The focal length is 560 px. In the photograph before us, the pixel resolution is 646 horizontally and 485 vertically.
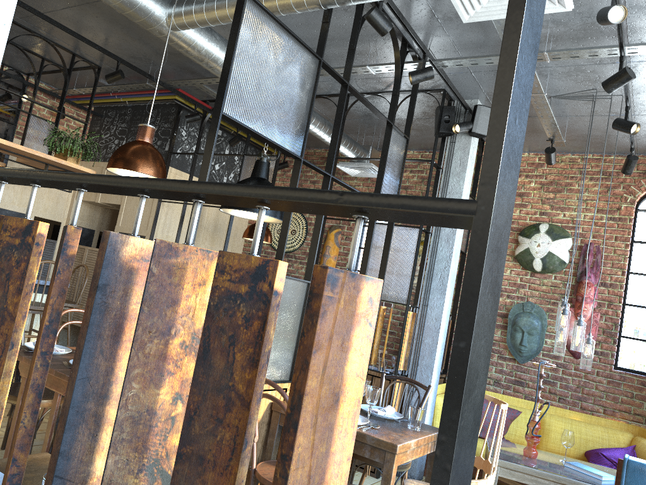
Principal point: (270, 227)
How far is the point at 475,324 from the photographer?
0.32 metres

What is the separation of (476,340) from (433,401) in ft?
15.8

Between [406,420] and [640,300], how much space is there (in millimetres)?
3410

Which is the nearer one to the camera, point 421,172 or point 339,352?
point 339,352

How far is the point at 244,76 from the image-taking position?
2.68 meters

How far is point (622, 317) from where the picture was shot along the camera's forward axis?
5346 mm

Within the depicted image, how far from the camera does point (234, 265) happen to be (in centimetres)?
45

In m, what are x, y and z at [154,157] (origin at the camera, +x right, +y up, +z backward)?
(-0.69, 0.42, -3.32)

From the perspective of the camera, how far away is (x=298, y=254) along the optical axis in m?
7.46

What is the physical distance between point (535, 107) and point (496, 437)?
2892mm

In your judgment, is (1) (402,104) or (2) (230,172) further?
(2) (230,172)

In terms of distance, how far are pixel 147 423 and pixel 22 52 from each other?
258 inches

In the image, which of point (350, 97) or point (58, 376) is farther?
point (350, 97)

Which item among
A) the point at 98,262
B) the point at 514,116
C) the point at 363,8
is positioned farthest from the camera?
the point at 363,8

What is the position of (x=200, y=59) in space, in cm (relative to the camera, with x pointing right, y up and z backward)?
(-52, 126, -414)

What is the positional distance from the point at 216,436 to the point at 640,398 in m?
5.94

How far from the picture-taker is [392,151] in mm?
4136

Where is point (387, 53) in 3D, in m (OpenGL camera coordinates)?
(0.92, 1.38, -4.39)

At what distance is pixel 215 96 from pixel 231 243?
8.32 ft

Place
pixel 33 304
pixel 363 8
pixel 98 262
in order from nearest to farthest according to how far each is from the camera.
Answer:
pixel 98 262 → pixel 363 8 → pixel 33 304

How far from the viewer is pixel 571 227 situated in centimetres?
567

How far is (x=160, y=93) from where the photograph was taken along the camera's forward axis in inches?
247

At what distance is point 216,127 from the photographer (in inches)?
100
